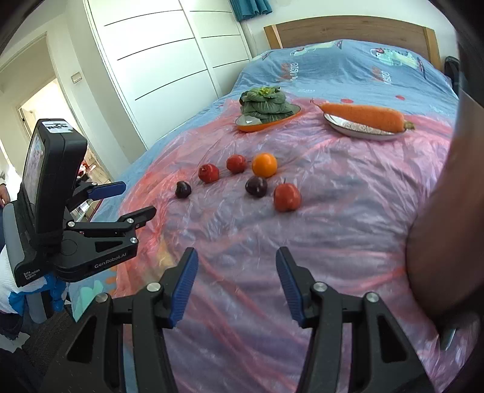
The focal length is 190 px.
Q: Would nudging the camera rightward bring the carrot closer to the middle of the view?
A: yes
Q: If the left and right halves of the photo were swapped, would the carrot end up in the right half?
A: no
